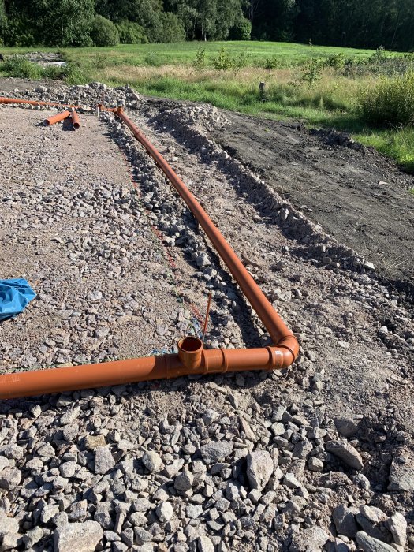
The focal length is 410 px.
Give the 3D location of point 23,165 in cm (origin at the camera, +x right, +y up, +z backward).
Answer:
(-356, 213, -794)

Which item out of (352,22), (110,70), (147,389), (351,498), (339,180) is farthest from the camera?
(352,22)

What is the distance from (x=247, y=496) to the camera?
2.80 meters

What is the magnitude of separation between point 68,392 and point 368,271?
404 centimetres

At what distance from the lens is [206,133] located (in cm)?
1105

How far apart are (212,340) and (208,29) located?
5840 cm

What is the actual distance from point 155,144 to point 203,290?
6.34m

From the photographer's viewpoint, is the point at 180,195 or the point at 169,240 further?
the point at 180,195

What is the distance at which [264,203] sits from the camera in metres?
7.39

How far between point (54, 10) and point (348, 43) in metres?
41.1

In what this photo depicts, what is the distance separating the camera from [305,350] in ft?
13.6

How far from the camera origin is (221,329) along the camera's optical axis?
13.9 ft

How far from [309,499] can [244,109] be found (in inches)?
529

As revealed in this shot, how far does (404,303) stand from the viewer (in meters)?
5.01

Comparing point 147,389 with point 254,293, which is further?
point 254,293

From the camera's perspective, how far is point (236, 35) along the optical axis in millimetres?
56438

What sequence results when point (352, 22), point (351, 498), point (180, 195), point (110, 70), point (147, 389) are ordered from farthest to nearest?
point (352, 22)
point (110, 70)
point (180, 195)
point (147, 389)
point (351, 498)

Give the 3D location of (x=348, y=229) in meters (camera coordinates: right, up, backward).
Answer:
(2.30, 0.75, -6.63)

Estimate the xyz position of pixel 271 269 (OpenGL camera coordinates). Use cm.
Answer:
(88, 9, -555)

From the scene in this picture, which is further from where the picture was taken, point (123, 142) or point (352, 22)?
point (352, 22)

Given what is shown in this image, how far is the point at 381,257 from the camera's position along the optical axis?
5.88 m

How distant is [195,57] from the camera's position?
30641 mm

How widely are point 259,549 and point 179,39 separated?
55741 mm
